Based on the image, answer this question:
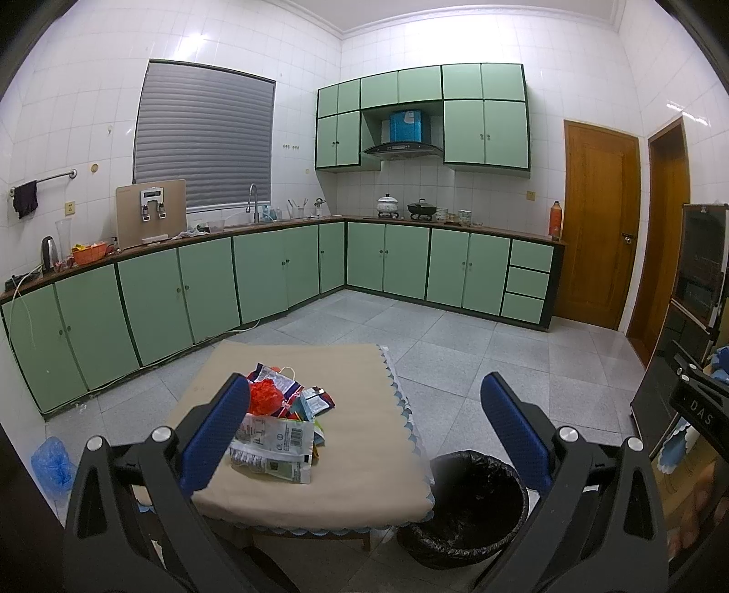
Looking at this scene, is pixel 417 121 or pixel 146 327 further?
pixel 417 121

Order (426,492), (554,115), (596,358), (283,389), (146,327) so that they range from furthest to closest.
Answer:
(554,115) → (596,358) → (146,327) → (283,389) → (426,492)

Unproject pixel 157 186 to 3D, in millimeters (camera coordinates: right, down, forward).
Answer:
(-1425, -766, 1400)

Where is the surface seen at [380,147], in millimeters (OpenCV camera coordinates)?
(146, -1540, 2553)

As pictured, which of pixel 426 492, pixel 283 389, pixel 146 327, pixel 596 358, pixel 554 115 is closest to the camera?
pixel 426 492

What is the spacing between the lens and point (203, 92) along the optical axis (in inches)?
64.75

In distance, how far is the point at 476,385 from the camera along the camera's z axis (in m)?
1.503

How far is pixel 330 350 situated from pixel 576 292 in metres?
2.736

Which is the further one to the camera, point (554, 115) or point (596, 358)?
point (554, 115)

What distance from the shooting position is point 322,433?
525mm

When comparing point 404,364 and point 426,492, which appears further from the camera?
point 404,364

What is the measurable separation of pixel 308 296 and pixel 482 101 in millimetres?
2514

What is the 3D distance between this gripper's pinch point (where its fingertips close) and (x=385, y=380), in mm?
623

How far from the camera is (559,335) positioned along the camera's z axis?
82.03 inches

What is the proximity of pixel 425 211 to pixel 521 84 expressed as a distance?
1.670m

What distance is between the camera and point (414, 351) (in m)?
1.896

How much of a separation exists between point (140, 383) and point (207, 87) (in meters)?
2.454

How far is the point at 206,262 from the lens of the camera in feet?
5.524

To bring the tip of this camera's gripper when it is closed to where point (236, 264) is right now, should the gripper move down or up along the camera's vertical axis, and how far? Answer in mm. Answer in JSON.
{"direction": "up", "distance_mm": 289}

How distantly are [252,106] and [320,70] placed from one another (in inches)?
51.29

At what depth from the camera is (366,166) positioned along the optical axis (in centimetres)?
292.4

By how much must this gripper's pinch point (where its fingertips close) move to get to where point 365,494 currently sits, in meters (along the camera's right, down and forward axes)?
(-0.002, 0.301, 0.266)

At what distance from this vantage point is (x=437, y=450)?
1.062 m

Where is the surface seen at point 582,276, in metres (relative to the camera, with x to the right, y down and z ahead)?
(2.229, -0.237, 2.248)

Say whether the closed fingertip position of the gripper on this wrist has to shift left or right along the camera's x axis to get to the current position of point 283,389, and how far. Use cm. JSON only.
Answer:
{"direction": "left", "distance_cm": 15.3}

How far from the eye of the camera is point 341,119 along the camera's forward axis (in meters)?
2.719

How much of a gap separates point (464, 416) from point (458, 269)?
1.492 metres
